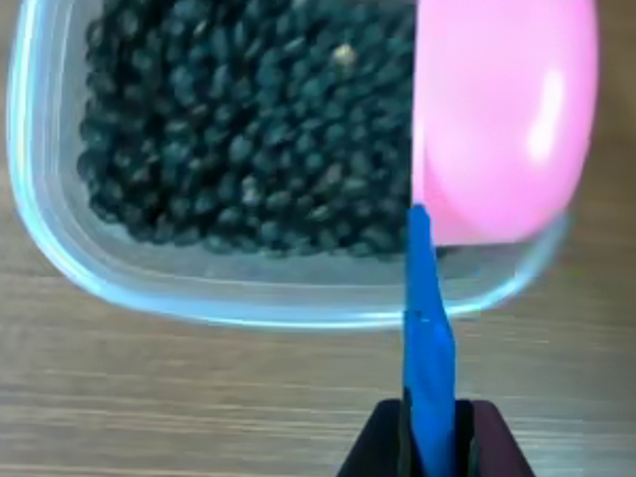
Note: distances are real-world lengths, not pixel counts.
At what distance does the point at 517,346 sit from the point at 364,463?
0.239m

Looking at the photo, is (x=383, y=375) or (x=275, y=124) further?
(x=383, y=375)

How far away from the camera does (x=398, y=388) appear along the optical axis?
291 millimetres

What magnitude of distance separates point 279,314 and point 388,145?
3.10 inches

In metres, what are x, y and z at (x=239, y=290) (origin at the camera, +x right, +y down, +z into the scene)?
(-0.021, 0.014, 0.205)

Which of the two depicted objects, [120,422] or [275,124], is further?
[120,422]

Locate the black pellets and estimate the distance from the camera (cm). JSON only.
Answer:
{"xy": [237, 101], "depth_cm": 24.1}

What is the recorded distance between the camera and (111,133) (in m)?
0.223

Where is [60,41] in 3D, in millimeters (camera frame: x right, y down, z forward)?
(-66, -52, 191)

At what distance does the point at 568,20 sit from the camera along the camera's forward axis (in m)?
0.111

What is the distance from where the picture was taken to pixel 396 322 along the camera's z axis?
209 millimetres

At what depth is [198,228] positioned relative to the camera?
0.241 metres

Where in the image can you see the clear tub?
[54,120]

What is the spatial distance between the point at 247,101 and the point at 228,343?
0.094 m

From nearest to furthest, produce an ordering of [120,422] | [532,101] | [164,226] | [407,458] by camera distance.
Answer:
[407,458] < [532,101] < [164,226] < [120,422]

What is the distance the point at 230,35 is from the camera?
9.24 inches

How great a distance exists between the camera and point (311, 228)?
0.246m

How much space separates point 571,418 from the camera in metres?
0.308
